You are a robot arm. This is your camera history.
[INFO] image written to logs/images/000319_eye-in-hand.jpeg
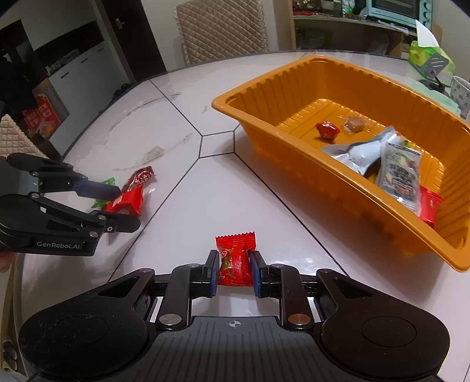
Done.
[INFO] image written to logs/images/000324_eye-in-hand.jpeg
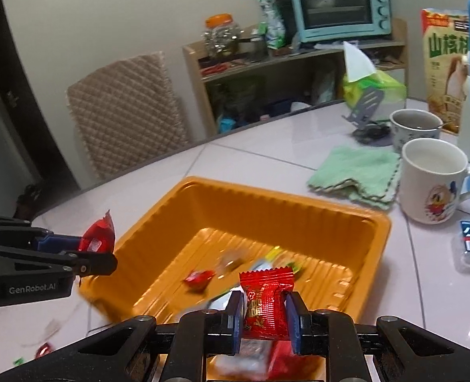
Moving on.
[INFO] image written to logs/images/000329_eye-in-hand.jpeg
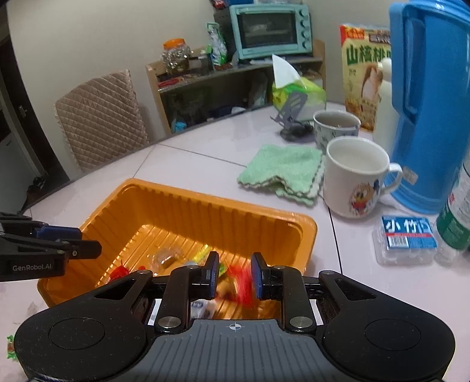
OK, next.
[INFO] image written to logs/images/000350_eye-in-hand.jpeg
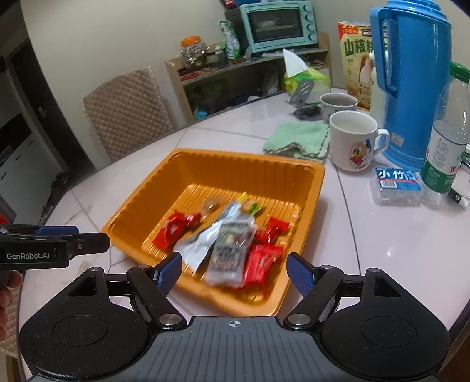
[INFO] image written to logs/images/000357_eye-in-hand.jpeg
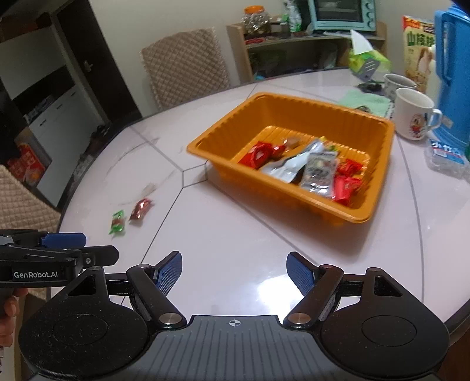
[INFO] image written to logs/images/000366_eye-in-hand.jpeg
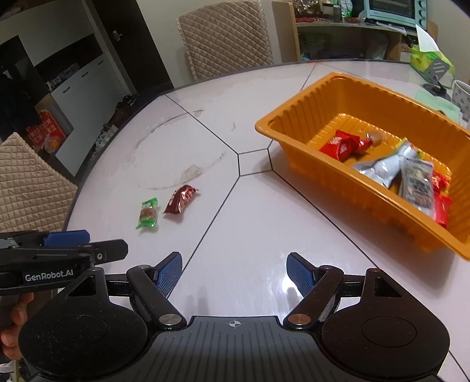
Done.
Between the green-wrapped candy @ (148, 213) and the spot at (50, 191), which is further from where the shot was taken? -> the spot at (50, 191)
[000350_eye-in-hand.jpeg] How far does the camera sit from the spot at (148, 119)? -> ~106.2 centimeters
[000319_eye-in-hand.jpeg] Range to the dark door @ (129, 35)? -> ~198.1 centimeters
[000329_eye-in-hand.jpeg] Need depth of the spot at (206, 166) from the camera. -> ~42.1 centimeters
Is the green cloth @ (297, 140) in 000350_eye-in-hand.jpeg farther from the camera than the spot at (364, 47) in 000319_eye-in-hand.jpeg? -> no
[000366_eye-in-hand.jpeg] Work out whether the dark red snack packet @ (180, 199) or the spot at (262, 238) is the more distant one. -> the dark red snack packet @ (180, 199)
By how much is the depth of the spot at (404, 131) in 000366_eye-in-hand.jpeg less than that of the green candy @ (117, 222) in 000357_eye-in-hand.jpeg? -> 9.0 centimeters
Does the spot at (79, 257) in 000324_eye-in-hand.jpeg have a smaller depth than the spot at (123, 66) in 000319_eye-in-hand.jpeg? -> yes
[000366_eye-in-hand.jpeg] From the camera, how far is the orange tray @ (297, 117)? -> ~26.5 centimeters
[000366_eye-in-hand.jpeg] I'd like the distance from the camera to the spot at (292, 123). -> ~26.2 centimeters
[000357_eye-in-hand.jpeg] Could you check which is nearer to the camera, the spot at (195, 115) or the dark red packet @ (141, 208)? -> the dark red packet @ (141, 208)
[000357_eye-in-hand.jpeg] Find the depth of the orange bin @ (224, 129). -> ~35.8 centimeters
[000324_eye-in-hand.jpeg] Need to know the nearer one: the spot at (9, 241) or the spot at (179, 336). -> the spot at (179, 336)
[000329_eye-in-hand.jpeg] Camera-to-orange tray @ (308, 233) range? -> ~19.1 centimeters
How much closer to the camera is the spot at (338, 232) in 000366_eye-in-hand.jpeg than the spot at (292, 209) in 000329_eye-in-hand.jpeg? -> 9.3 centimeters
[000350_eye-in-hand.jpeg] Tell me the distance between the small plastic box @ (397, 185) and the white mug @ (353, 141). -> ~9.6 centimeters
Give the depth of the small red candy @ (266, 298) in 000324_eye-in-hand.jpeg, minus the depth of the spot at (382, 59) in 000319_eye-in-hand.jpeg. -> -26.2 centimeters
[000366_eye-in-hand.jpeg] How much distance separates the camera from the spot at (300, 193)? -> ~25.3 centimeters
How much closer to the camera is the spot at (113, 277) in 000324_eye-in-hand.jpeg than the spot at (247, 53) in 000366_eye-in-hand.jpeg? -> 60.6 centimeters
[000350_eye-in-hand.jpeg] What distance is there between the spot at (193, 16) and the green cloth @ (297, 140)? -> ~118.7 centimeters
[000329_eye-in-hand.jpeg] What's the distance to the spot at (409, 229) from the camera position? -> ~20.6 centimeters
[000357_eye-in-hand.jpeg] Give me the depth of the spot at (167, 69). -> ~100.0 centimeters
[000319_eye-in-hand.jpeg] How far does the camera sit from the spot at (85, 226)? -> ~13.9 centimeters
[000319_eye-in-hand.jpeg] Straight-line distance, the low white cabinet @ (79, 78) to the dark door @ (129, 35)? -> ~97.0 centimeters
